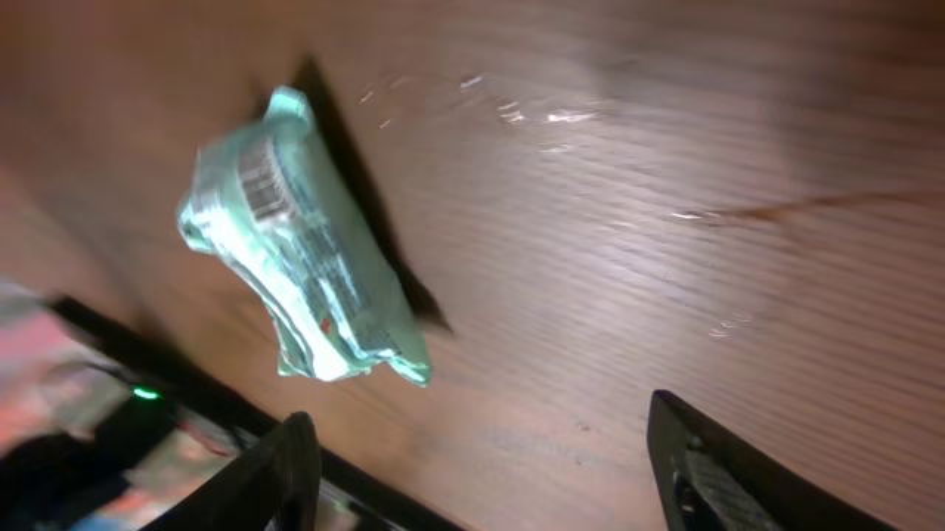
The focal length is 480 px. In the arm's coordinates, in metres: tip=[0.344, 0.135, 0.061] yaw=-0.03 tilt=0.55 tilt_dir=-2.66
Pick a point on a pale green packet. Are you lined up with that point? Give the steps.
Pale green packet: pixel (270, 216)
Where the gripper would land: (586, 242)
Gap right in the image ≈ -0.097 m
Gap up in the image ≈ -0.002 m
Image right, in the arm's axes = (cos(yaw), sin(yaw)) = (cos(-0.03), sin(-0.03)) = (1.000, -0.030)
Image up, in the arm's axes = (-sin(yaw), cos(yaw)) = (0.030, 1.000)
Move = gap right * image right + gap up * image up = -0.097 * (1.000, -0.030) + (-0.002) * (0.030, 1.000) = (-0.097, 0.001) m
New position = tip + move = (0.344, 0.135) + (-0.097, 0.001) = (0.247, 0.136) m
Distance to move = sqrt((-0.097)^2 + 0.001^2) = 0.097 m
Lined up (within 0.02 m)? 0.097 >= 0.02, so no
